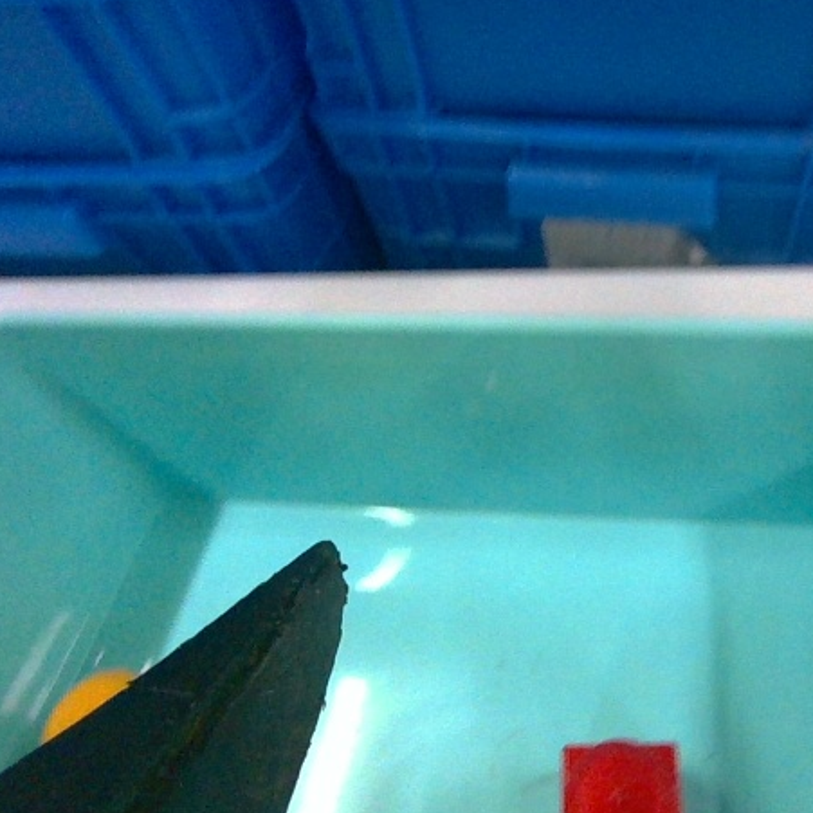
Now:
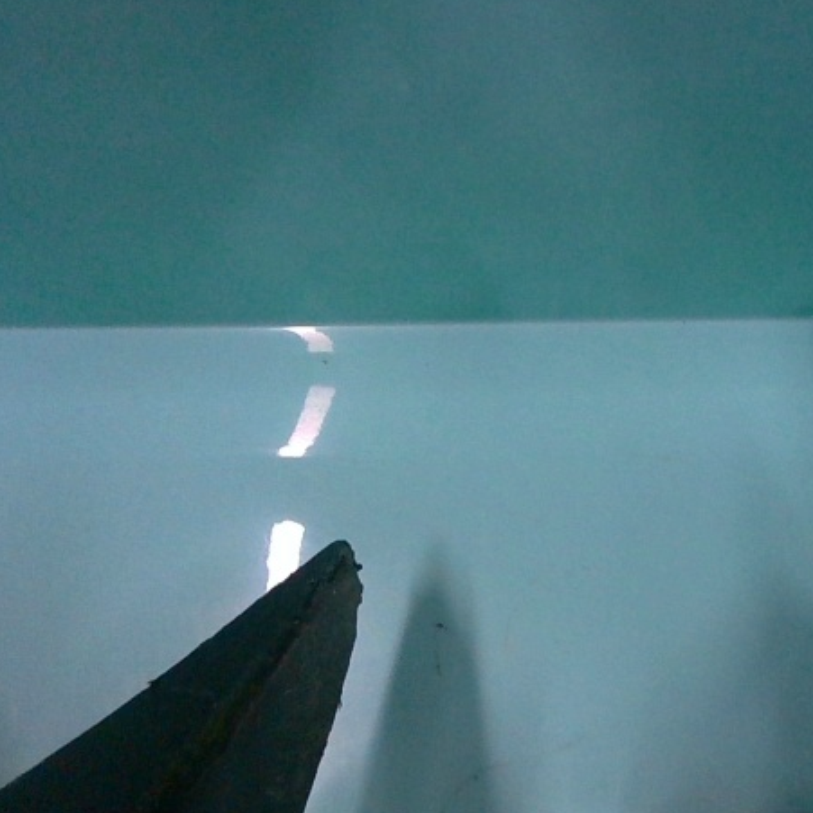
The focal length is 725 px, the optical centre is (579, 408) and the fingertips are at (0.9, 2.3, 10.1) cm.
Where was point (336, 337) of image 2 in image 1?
[410, 519]
